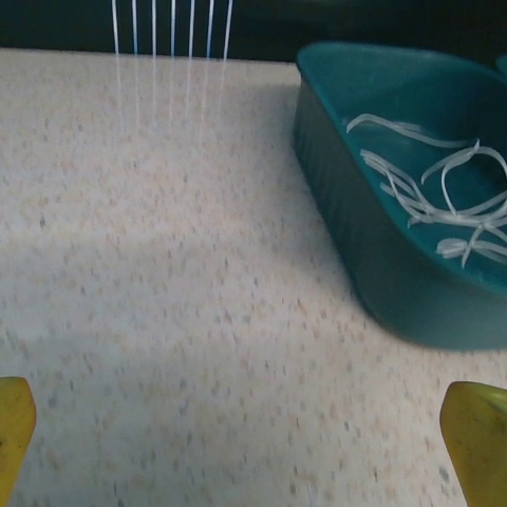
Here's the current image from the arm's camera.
Looking through the camera, the teal bin at x=443, y=303 is about seven inches away.
In this image, the teal bin at x=443, y=303 sits on the gripper's right.
